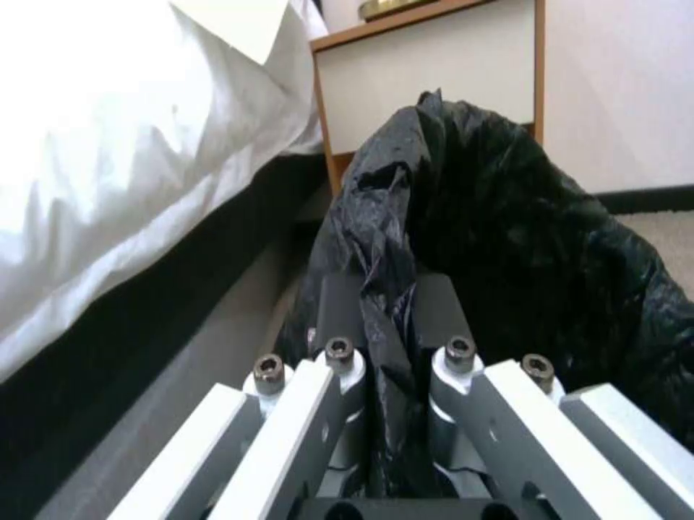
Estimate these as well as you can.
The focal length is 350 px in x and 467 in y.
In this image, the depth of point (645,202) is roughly 84.7 centimeters.
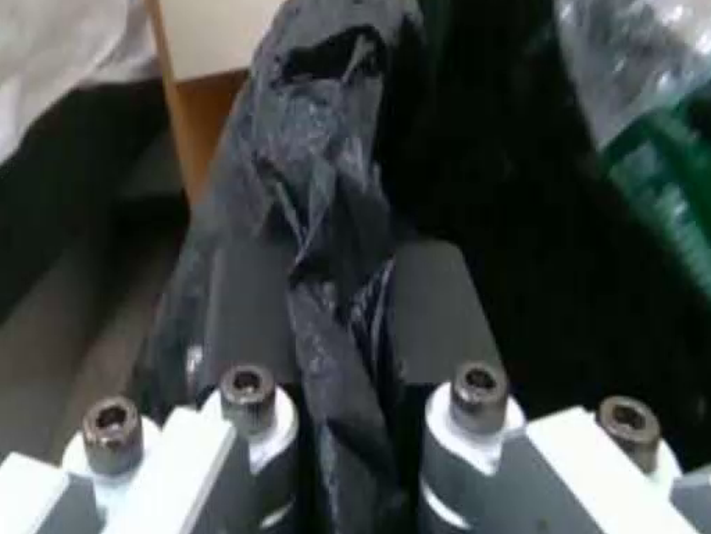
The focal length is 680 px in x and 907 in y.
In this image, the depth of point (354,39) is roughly 12.9 centimeters.
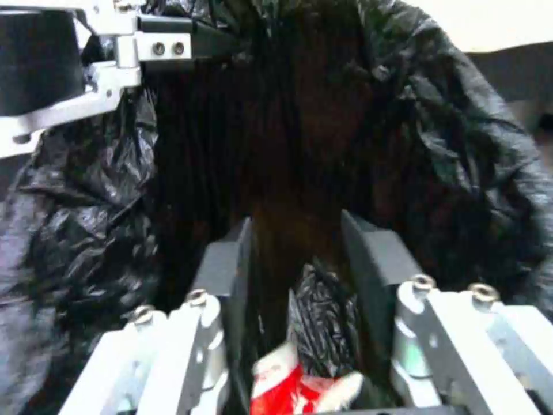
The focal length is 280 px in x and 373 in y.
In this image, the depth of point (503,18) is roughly 58.9 centimeters.
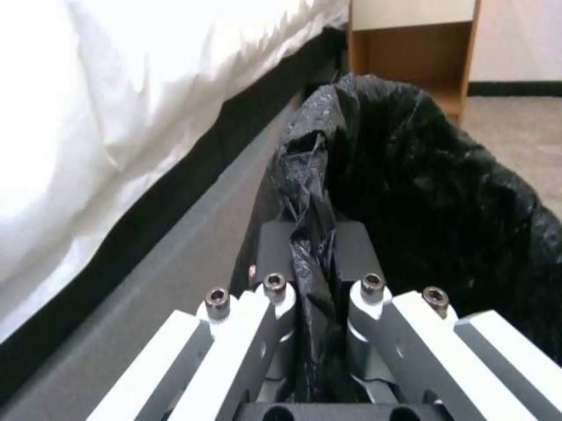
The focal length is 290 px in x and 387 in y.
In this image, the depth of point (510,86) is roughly 114.8 centimeters.
